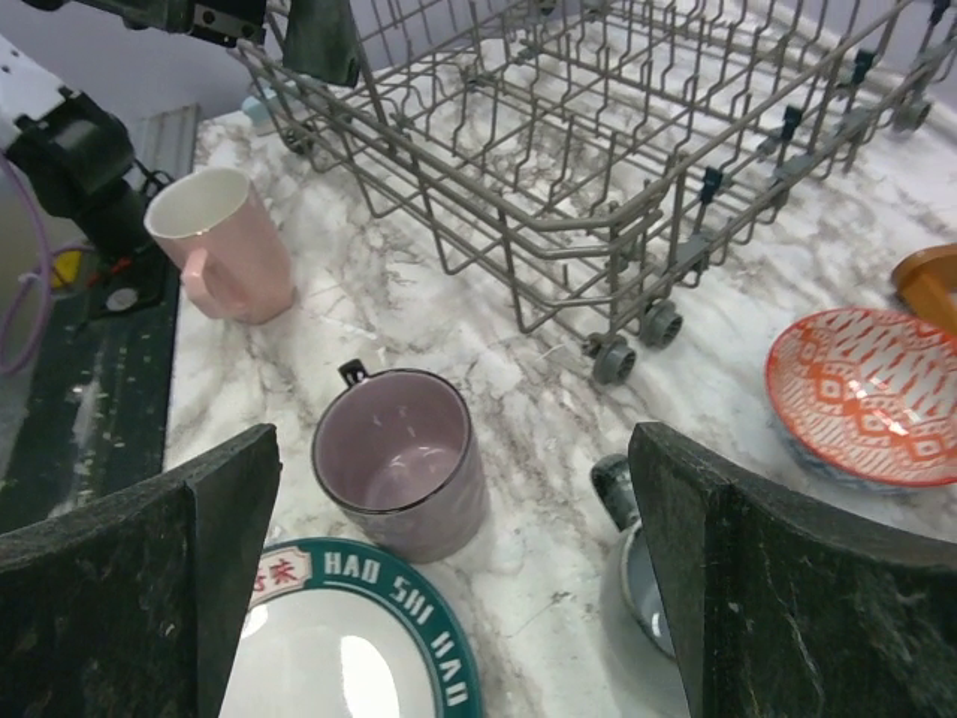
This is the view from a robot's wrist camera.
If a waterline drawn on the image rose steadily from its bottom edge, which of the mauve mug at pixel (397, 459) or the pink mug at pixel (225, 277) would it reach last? The pink mug
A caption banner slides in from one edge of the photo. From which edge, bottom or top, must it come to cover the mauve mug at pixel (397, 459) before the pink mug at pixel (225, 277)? Bottom
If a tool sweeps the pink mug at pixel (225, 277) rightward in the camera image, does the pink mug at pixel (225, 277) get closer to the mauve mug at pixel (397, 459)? Yes
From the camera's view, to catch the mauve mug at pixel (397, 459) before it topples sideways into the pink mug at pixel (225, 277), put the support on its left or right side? Left
